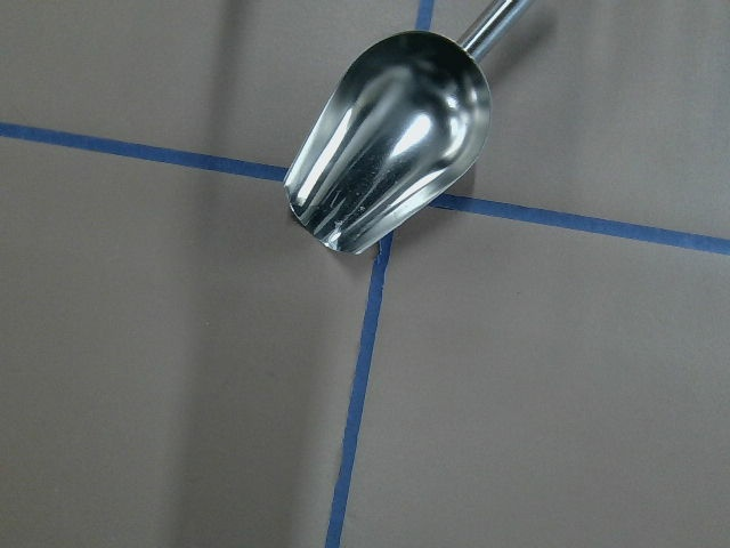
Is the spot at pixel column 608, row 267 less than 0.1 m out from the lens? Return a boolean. false
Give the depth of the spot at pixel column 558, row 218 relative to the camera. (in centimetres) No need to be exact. about 36 cm
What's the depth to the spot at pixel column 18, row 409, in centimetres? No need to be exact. about 38 cm
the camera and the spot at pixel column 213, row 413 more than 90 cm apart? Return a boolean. false
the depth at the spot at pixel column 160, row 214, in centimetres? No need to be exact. about 37 cm
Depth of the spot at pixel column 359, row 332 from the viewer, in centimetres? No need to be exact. about 36 cm
